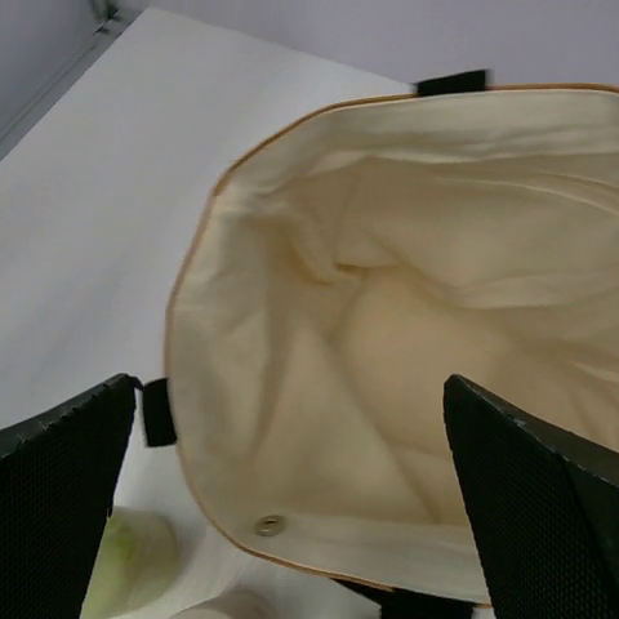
Prompt: sideways move needed to align with the canvas bag at <510, 237>, in centimeters? Reply in plain English.
Response: I'd say 13.6 cm to the right.

Prompt: Teleop check — nudging the hand 10 cm forward, would it still be short of the canvas bag at <510, 237>? (Y/N)
Response: Y

